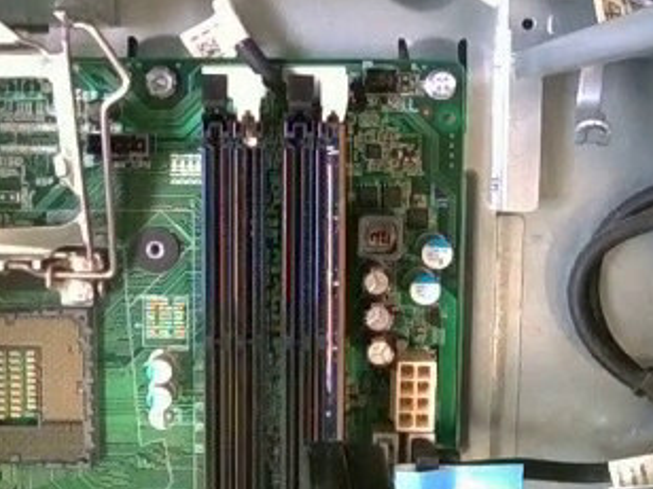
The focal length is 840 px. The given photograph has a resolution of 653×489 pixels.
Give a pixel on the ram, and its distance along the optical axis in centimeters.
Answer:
(329,288), 21.1 centimeters

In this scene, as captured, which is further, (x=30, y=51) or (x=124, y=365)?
(x=124, y=365)

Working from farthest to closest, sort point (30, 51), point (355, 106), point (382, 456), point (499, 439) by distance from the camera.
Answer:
point (499, 439)
point (355, 106)
point (30, 51)
point (382, 456)

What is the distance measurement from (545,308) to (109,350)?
0.122 meters

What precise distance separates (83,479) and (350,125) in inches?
4.68

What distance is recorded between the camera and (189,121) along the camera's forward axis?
0.704ft

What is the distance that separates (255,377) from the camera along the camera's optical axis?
0.219m

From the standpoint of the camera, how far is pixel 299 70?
0.671 ft

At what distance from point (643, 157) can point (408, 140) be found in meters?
0.070

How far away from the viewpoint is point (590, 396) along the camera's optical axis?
0.245 metres

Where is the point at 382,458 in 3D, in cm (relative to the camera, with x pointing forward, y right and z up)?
(15.0, 1.0, -3.8)

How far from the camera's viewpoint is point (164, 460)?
22.6 centimetres

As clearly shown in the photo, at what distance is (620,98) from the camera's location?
234 mm

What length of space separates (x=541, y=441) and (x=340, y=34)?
0.129 m

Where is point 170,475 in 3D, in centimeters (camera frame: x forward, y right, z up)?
(22.7, -4.2, -6.2)

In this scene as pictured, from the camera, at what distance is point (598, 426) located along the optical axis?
0.246m

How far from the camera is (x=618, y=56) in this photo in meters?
0.160

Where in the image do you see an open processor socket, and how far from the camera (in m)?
(13, 394), 0.220 m

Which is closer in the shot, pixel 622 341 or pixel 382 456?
pixel 382 456
